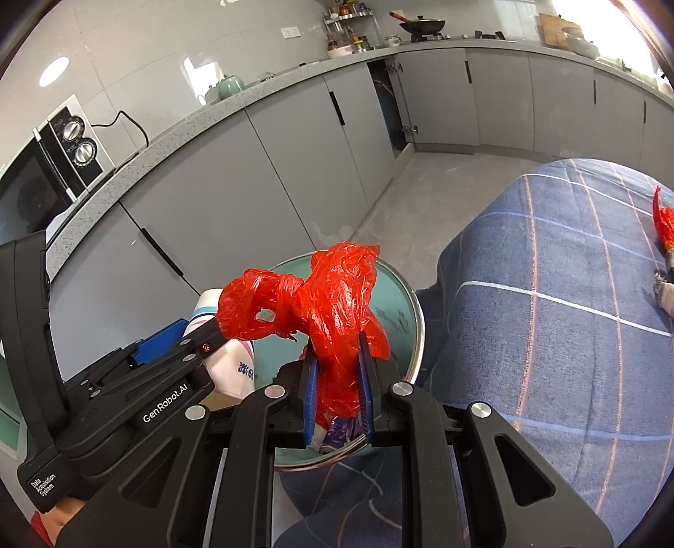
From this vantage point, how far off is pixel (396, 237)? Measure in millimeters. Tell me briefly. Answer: Approximately 1134 mm.
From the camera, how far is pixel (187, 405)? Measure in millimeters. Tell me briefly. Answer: About 90 mm.
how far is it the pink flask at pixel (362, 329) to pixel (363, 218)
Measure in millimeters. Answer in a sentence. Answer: The camera can't see the pink flask from here.
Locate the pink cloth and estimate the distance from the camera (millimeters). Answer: This photo doesn't show any pink cloth.
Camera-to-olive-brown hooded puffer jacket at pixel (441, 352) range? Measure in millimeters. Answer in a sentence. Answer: There isn't an olive-brown hooded puffer jacket in this view.
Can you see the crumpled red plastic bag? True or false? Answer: true
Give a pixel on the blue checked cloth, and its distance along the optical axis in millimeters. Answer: (546, 337), 125 mm
